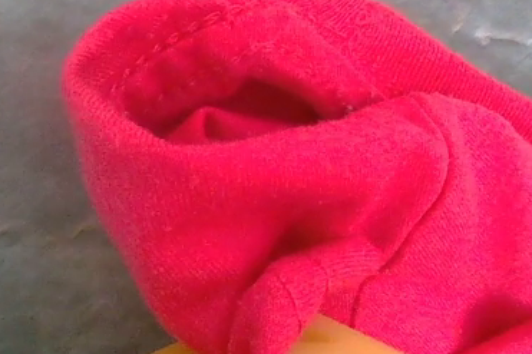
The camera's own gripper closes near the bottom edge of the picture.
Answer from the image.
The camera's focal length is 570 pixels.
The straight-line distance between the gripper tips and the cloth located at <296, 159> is 3.4 cm.
